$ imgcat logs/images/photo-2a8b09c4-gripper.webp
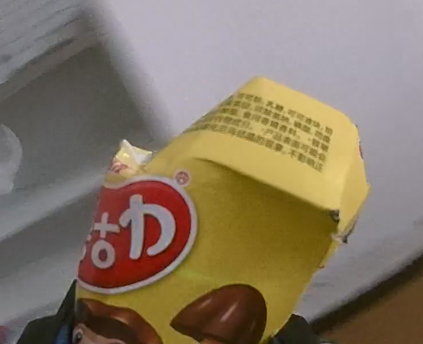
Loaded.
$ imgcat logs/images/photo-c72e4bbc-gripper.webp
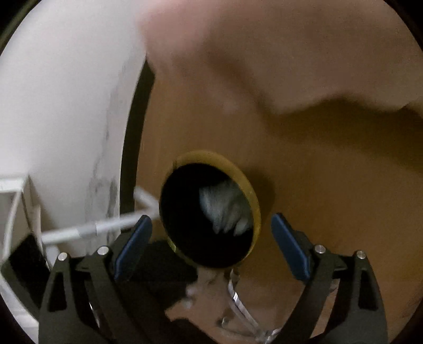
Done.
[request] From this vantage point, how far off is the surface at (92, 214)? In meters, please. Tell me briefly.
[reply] That's 0.684 metres.
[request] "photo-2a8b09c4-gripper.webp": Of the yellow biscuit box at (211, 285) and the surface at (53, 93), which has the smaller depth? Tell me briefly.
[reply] That's the yellow biscuit box at (211, 285).
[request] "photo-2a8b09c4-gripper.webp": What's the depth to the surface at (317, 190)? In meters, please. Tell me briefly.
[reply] Estimated at 0.091 metres.
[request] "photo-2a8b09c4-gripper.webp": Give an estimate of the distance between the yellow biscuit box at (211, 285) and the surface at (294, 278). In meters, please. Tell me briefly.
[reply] That's roughly 0.025 metres.
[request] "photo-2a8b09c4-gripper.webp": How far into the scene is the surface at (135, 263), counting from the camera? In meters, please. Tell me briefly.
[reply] Its depth is about 0.091 metres.
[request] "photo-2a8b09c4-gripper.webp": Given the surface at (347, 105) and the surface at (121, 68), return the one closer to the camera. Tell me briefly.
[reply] The surface at (121, 68) sits closer.
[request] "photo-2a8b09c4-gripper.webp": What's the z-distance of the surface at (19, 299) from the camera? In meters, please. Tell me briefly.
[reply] I'd estimate 0.524 metres.
